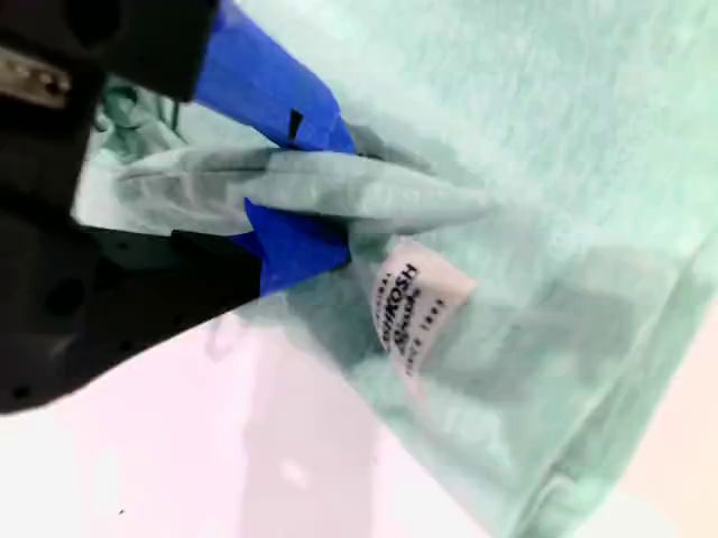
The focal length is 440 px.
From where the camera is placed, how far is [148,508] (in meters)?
0.199

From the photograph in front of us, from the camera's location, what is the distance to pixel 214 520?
16.7cm

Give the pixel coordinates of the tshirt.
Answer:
[539,169]
